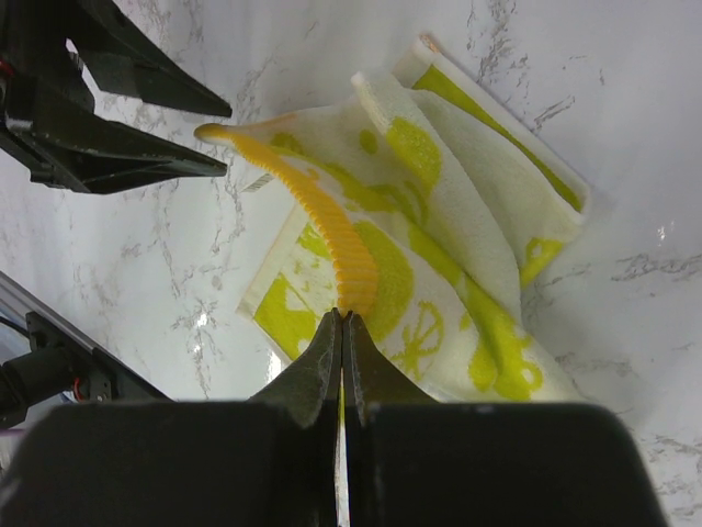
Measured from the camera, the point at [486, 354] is 211 millimeters away.
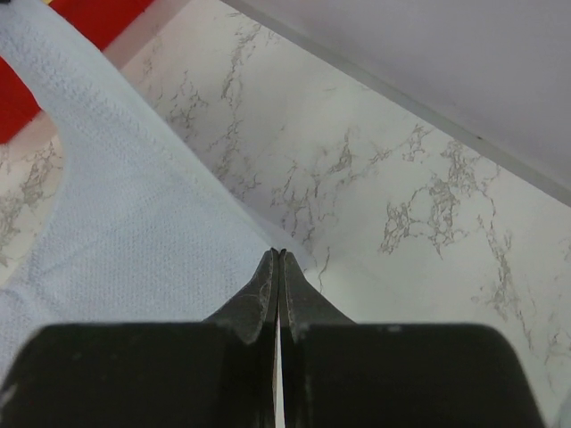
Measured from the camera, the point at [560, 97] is 259 millimeters away.
